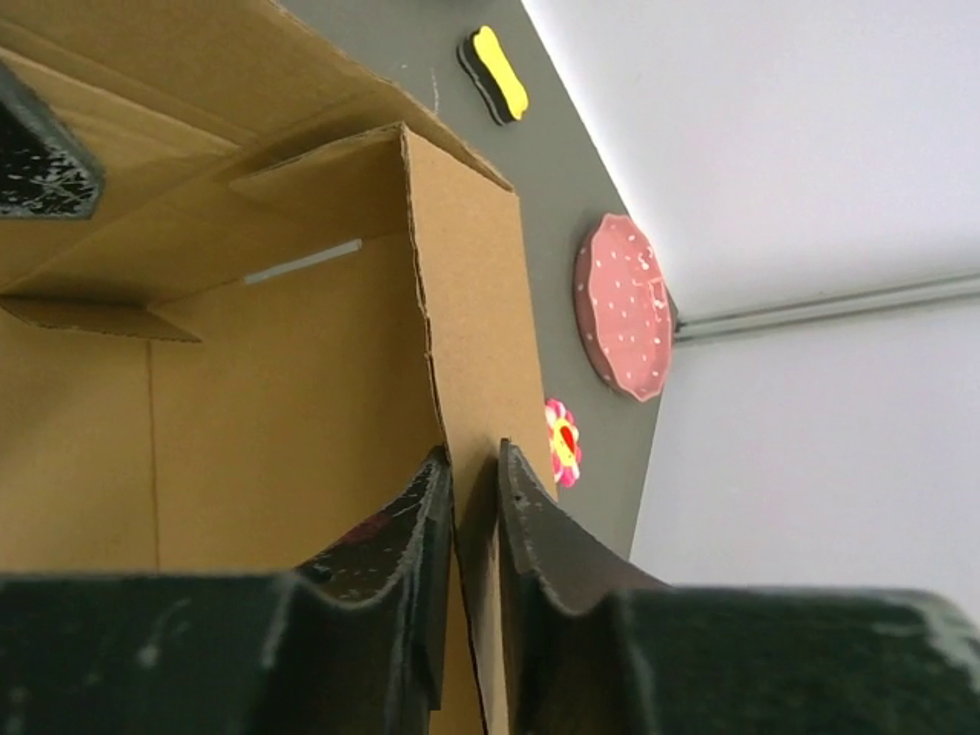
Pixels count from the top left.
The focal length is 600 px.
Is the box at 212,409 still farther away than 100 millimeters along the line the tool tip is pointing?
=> No.
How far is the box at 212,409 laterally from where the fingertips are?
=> Left: 4.0 inches.
